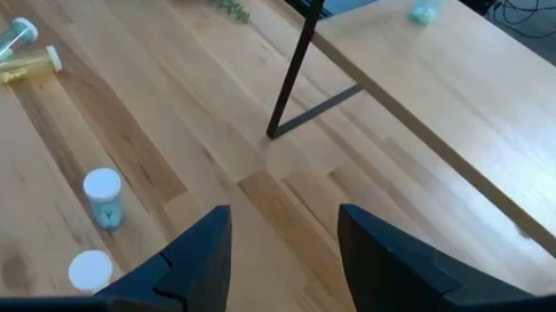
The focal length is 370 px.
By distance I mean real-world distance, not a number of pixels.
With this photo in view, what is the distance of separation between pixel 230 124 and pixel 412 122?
0.689 feet

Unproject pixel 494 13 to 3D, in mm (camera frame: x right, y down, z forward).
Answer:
(1539, -1020, 2716)

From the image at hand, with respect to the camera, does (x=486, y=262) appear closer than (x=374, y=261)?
No

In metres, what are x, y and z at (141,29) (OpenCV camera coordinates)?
(-0.180, -0.167, 0.475)

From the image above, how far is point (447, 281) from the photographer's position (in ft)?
0.211

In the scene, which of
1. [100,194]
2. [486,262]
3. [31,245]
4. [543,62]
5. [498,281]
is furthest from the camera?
[486,262]

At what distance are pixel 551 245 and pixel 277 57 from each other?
37.4 cm

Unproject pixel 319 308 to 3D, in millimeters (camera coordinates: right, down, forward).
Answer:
(36, 134, 328)

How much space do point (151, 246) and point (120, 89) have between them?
0.627 feet

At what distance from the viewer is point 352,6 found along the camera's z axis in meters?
0.365

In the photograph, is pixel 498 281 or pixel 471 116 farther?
pixel 471 116

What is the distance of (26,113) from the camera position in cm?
35.9

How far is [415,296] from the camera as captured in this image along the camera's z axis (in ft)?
0.221

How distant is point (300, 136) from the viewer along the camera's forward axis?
1.443 feet

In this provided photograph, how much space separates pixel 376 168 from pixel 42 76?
0.393 meters

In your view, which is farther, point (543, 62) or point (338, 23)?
point (543, 62)

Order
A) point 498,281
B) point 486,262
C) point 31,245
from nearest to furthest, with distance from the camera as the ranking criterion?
1. point 498,281
2. point 31,245
3. point 486,262

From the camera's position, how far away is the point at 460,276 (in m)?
0.067

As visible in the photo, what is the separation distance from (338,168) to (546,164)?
0.639 feet

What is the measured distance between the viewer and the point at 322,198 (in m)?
0.397

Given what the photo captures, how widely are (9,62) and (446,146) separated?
430 millimetres

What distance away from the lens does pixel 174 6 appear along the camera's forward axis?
0.520 meters

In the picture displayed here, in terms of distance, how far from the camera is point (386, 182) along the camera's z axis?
43.4cm
